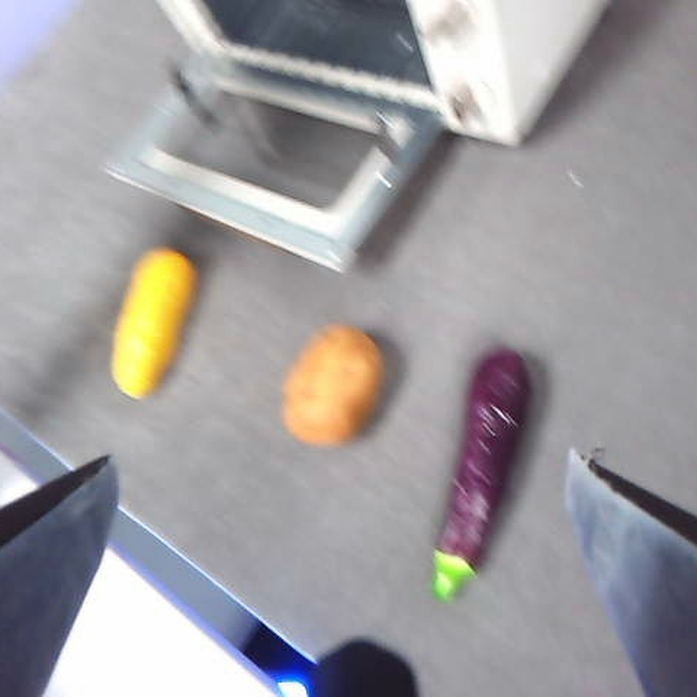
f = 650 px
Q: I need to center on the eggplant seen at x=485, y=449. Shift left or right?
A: Right
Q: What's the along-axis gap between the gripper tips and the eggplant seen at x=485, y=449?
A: 25.3 cm
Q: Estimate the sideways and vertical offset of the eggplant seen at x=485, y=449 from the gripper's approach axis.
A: Right 8.7 cm and down 14.2 cm
